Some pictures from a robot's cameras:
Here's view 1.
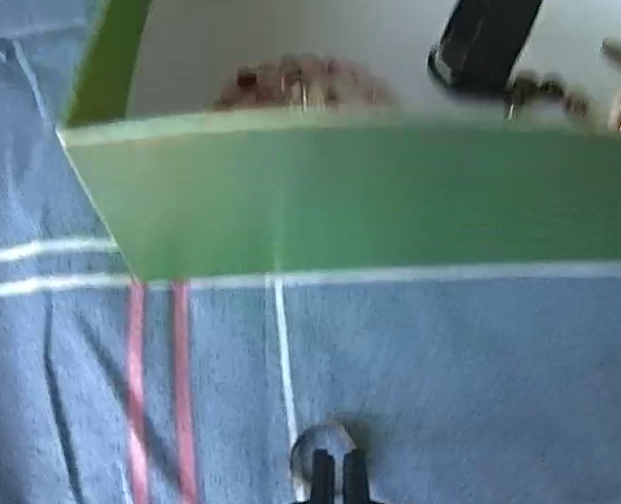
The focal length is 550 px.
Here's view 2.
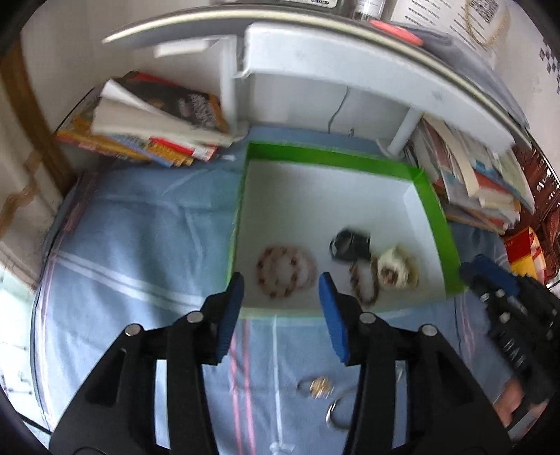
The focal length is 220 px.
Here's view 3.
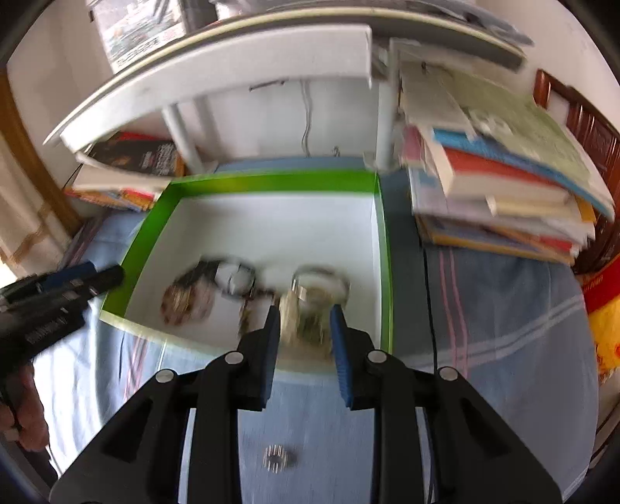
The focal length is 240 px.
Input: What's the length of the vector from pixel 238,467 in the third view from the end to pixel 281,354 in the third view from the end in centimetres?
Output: approximately 3.6 cm
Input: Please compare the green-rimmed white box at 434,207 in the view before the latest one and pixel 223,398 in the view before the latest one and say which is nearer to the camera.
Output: pixel 223,398 in the view before the latest one
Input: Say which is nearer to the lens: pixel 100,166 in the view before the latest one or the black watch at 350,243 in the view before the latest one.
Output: the black watch at 350,243 in the view before the latest one
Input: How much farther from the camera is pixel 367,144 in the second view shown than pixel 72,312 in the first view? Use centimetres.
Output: 27.0 cm
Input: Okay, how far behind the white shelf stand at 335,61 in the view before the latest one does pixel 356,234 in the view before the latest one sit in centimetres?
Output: approximately 12.0 cm
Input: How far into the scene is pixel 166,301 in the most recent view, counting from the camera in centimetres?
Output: approximately 25.5 cm
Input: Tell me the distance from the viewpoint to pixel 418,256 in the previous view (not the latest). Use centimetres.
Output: approximately 28.4 cm
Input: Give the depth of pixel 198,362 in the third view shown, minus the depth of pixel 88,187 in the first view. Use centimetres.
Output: 9.4 cm
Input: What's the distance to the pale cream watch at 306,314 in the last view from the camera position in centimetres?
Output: approximately 20.1 cm
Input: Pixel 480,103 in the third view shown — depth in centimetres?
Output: approximately 15.1 cm
